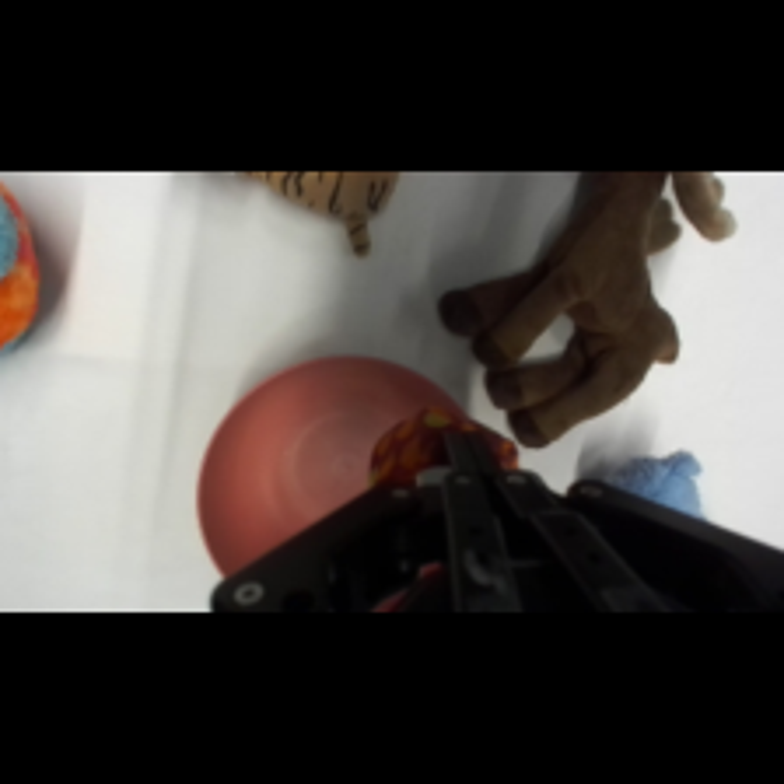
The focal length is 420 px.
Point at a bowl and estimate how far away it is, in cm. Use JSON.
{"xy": [299, 474], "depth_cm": 30.9}
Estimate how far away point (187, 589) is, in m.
0.324
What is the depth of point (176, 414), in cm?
30.0
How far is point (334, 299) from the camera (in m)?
0.294
